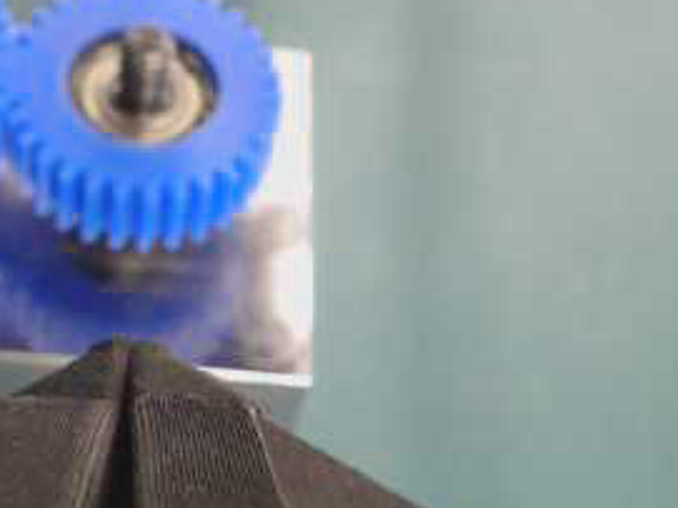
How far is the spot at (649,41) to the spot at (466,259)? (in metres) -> I get 0.104 metres.
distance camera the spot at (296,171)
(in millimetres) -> Close to 413 millimetres.
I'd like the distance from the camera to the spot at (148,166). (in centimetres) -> 35.8 centimetres or so.
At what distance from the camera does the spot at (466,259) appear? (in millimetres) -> Estimated at 430 millimetres.
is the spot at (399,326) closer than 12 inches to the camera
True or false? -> False.
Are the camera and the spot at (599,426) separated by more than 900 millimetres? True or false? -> False.
